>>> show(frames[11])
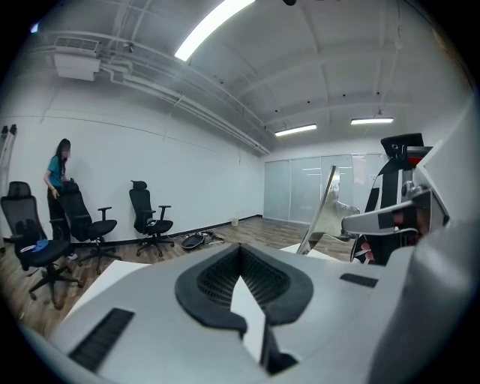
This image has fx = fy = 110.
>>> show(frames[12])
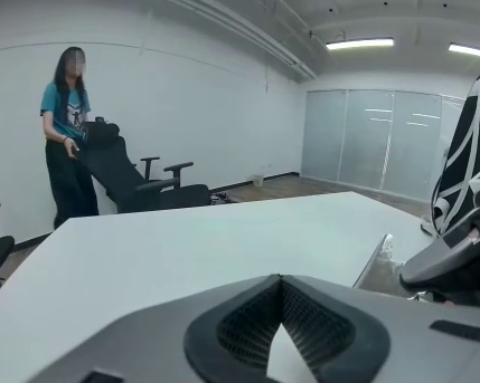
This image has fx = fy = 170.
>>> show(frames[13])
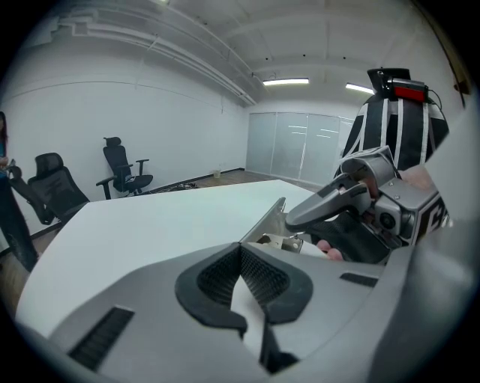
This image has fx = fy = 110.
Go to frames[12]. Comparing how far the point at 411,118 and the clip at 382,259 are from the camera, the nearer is the clip at 382,259.
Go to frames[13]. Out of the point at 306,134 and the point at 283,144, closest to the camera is the point at 306,134.
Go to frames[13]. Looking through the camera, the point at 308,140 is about 3.18 m away.
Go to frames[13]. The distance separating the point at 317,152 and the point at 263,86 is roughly 2.98 m.
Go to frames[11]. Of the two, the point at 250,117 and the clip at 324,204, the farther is the point at 250,117.
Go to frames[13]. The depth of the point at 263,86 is 3.13 m.
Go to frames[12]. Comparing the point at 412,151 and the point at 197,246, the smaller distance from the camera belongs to the point at 197,246.
